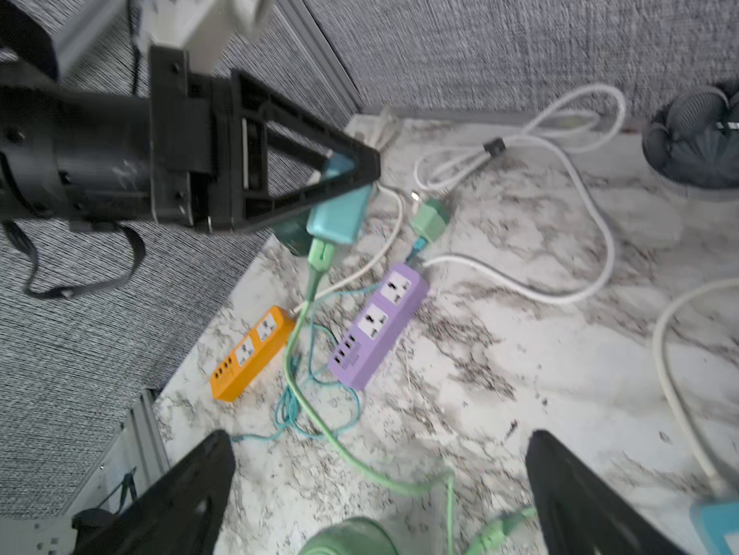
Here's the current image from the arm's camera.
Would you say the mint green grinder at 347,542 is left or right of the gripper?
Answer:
left
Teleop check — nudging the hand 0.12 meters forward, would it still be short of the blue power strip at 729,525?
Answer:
no
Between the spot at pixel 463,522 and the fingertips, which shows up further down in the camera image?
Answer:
the spot at pixel 463,522
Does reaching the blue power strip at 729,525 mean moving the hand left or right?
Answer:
right
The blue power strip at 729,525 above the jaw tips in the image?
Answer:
no
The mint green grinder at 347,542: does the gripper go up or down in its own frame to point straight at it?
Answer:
down
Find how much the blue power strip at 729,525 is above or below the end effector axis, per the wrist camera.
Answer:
0.140 meters down
